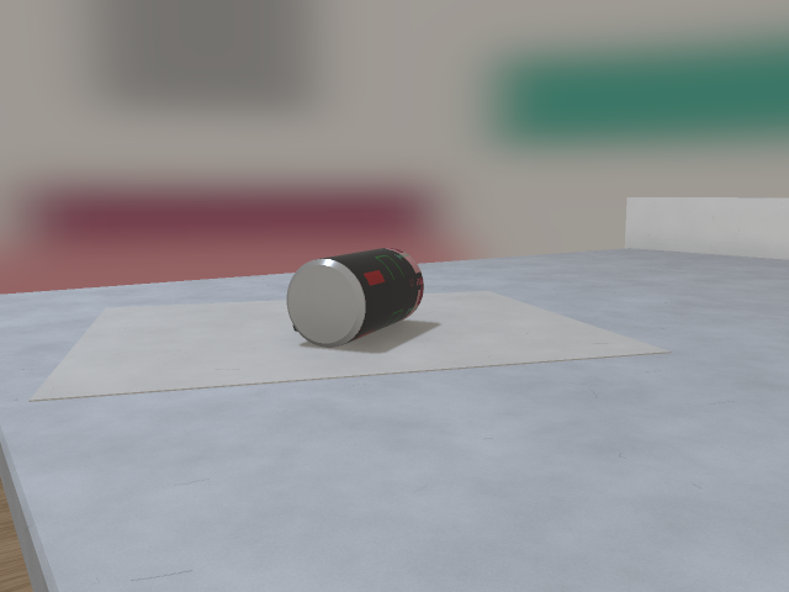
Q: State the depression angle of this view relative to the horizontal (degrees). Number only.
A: 8
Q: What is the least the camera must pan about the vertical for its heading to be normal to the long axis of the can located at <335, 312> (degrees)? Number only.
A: 66
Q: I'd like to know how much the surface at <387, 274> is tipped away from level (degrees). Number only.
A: 58
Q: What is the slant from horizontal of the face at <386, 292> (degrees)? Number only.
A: 82
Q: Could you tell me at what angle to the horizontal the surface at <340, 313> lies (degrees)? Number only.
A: 90
